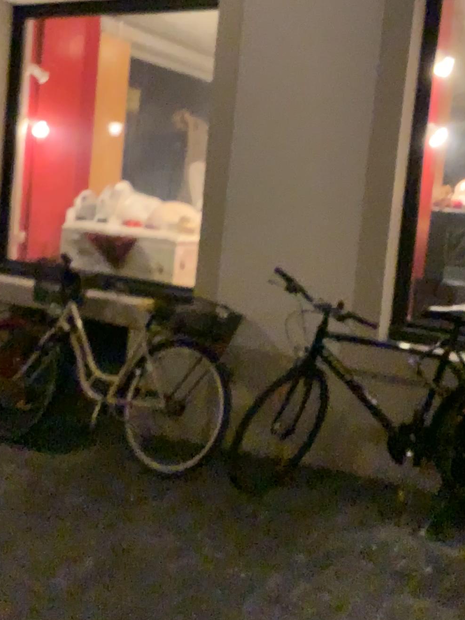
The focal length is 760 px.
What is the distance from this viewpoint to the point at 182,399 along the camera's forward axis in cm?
450

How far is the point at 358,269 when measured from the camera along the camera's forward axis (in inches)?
156

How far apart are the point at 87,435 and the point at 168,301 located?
1.01m

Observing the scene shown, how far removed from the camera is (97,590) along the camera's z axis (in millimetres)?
2900

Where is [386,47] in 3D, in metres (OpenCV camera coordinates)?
(0.79, -1.34, 3.76)

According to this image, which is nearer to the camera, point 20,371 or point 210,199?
point 210,199

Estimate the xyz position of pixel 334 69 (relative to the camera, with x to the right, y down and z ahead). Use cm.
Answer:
(54, -128, 392)

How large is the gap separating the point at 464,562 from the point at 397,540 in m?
0.31

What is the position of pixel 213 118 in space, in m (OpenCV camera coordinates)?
(-0.11, -1.10, 4.27)

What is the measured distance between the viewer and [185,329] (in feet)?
13.7

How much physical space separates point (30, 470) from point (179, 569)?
1.40 metres

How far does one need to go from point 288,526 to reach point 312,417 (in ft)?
2.30

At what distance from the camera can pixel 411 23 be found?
3666 mm

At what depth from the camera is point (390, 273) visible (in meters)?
3.79

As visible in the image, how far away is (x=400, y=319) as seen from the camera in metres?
3.76

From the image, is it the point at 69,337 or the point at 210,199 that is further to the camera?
the point at 69,337

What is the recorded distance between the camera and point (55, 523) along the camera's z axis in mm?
3496

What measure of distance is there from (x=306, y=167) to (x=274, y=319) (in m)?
0.85

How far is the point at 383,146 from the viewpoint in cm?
380

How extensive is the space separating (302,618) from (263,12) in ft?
10.1
